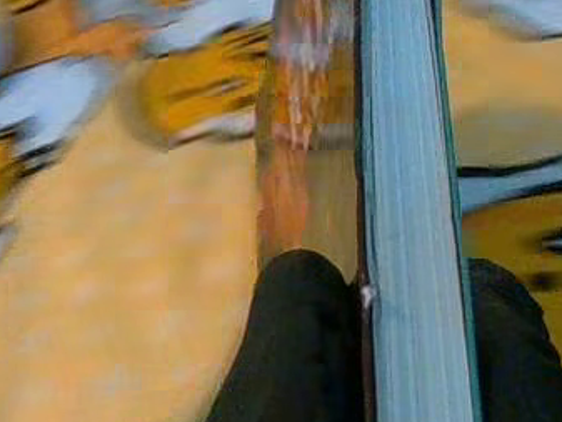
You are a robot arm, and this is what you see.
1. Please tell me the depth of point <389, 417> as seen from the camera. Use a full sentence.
In camera coordinates, point <389, 417> has a depth of 6.4 centimetres.
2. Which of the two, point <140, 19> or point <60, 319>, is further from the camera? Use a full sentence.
Measured from the camera, the farther of point <140, 19> and point <60, 319> is point <140, 19>.
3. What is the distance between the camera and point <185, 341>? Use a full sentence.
From the look of it, point <185, 341> is 23.6 centimetres from the camera.
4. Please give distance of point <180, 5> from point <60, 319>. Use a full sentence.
The estimated distance from point <60, 319> to point <180, 5> is 27.8 centimetres.
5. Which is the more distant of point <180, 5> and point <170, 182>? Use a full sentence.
For point <180, 5> versus point <170, 182>, the deeper object is point <180, 5>.
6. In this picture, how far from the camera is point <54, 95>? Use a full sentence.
From the look of it, point <54, 95> is 40.9 centimetres from the camera.
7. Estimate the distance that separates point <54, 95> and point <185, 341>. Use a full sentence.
A string stretched from point <54, 95> to point <185, 341> would measure 23.0 centimetres.
